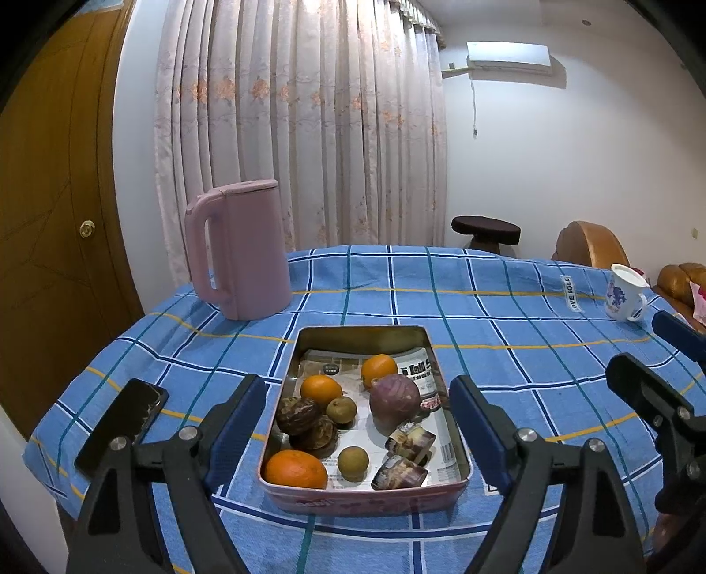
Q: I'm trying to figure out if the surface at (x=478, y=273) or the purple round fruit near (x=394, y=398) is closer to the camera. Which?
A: The purple round fruit near (x=394, y=398)
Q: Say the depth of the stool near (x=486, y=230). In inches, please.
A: Approximately 76.5 in
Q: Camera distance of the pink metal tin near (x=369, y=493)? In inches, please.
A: Approximately 5.5 in
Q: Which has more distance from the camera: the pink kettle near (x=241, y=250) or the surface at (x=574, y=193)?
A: The surface at (x=574, y=193)
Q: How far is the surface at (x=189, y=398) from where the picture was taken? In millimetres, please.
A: Approximately 260 mm
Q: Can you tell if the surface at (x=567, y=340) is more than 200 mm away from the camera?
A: Yes
